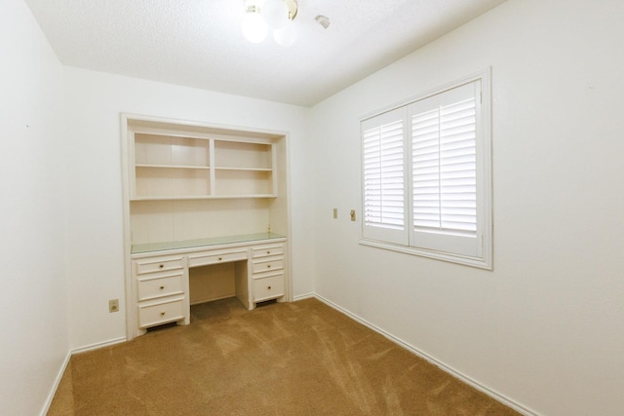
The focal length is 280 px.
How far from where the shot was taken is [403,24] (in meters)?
1.91

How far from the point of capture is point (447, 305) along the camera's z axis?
6.79 ft

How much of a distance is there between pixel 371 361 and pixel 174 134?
9.66 feet

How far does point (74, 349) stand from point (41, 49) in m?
2.37

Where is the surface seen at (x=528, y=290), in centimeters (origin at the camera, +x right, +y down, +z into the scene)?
(126, 48, 162)

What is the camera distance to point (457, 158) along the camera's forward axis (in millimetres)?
1945

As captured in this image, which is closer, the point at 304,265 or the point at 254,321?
the point at 254,321

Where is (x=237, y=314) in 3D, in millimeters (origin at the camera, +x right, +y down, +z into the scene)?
(-845, 1204, 3150)

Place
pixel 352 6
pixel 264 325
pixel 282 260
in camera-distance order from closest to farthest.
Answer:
pixel 352 6 → pixel 264 325 → pixel 282 260

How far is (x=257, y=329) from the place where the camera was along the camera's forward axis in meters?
2.78

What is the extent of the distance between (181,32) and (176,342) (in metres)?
2.57

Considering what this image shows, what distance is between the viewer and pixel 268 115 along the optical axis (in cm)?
341

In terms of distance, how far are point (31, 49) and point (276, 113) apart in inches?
85.6

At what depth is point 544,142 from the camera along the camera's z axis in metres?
1.54

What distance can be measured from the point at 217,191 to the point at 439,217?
2.59 m

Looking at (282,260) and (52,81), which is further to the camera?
(282,260)

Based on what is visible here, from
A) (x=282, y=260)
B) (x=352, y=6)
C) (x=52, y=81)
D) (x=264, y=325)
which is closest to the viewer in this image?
(x=352, y=6)

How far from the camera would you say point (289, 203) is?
349 centimetres

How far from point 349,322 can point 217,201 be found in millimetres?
2134

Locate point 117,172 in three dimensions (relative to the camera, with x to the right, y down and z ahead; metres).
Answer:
(-1.81, -0.33, 2.58)

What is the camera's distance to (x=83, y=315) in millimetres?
2459

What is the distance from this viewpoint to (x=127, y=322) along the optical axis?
261 cm
